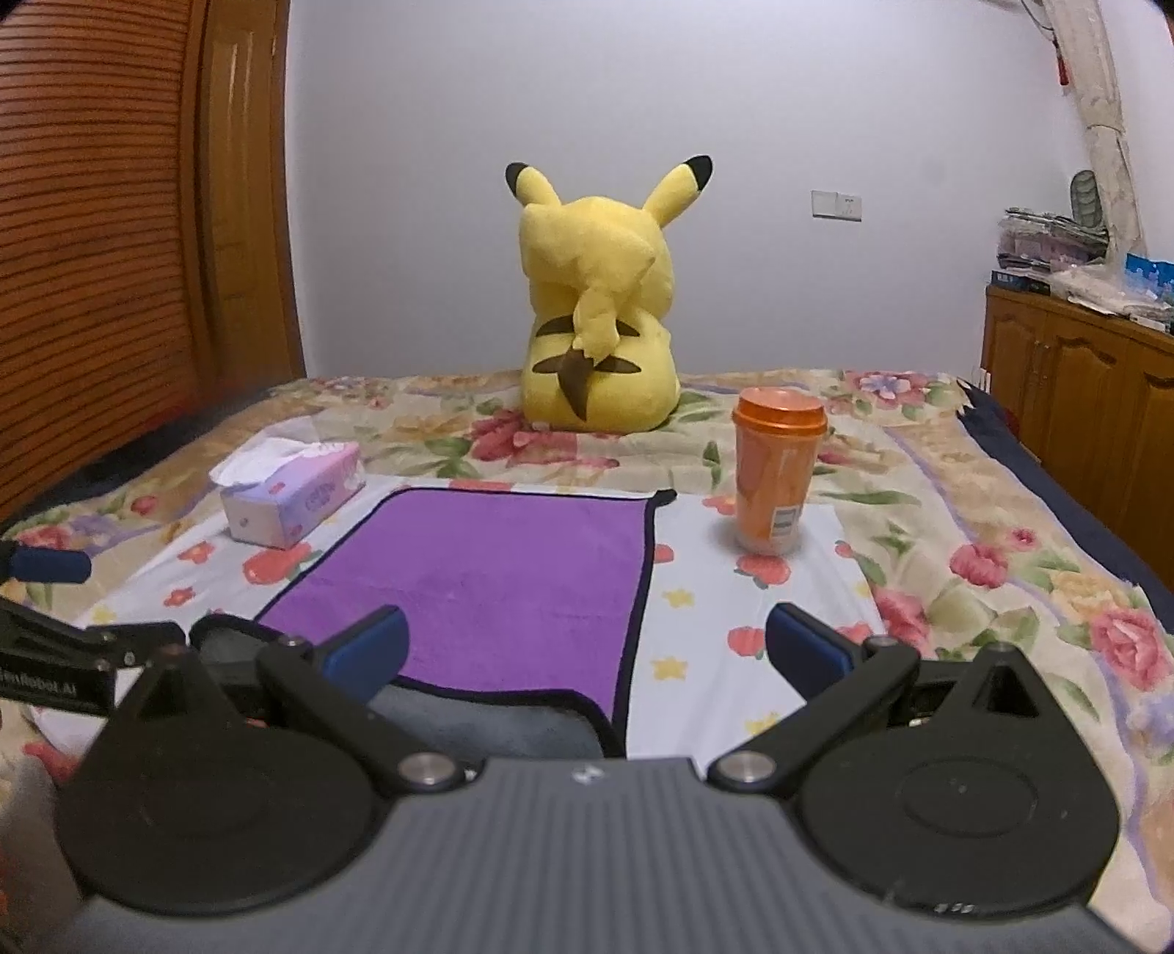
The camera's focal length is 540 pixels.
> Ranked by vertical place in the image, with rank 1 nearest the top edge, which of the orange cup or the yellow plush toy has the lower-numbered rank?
The yellow plush toy
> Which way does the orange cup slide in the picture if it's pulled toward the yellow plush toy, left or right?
Left
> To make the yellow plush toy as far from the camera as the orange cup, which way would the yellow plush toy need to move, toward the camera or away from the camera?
Toward the camera
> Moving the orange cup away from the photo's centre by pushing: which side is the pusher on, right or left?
Left
